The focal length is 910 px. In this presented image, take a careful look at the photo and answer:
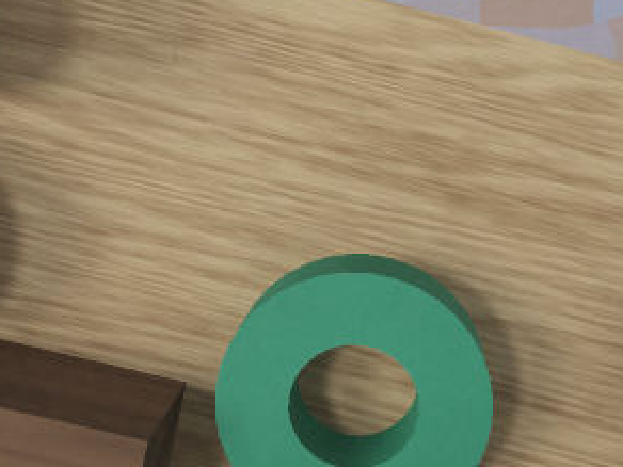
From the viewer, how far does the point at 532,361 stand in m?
0.238

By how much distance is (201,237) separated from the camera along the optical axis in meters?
0.241

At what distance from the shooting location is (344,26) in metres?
0.225

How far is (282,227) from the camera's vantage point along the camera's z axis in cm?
23.8

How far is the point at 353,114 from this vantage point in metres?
0.229

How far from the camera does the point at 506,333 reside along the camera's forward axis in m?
0.237
